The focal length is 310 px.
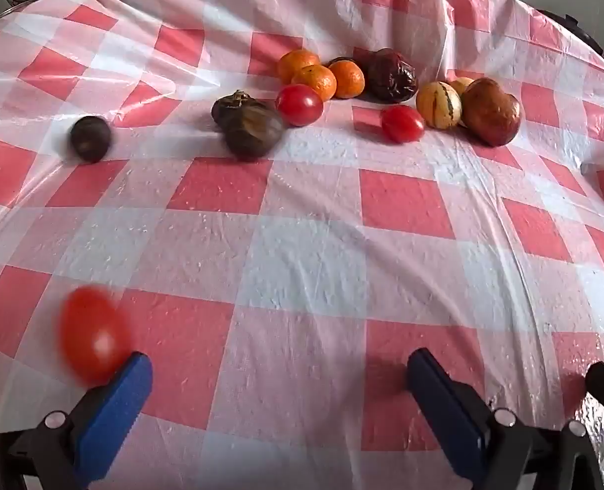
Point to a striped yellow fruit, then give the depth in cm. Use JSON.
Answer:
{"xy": [438, 104], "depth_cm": 23.5}

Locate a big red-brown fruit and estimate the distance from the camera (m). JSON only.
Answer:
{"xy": [490, 111], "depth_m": 0.223}

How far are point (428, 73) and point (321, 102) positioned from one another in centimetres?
17.0

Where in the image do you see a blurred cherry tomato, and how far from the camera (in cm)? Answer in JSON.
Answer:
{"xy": [94, 334], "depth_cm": 9.2}

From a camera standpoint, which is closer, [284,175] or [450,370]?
[450,370]

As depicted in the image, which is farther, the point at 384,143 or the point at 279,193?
the point at 384,143

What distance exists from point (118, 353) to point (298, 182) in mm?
139

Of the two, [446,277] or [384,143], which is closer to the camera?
[446,277]

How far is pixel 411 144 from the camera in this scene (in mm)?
233

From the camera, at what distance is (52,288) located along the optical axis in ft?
0.415

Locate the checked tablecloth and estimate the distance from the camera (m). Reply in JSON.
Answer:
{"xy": [281, 251], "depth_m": 0.150}

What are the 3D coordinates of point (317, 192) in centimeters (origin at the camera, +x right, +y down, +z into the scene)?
(1.0, -3.2, 18.2)

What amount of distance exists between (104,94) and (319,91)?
0.202 metres

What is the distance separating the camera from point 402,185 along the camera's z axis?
193 millimetres

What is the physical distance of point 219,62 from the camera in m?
0.298

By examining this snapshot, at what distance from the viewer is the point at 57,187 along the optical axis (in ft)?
0.609

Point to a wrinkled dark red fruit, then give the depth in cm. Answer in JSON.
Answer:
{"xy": [390, 75], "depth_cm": 26.2}

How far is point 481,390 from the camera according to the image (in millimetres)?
106

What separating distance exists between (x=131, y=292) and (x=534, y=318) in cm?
21.4

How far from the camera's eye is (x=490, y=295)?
0.139 meters

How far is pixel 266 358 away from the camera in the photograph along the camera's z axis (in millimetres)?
114

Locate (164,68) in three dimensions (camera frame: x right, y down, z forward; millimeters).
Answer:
(-141, -193, 264)
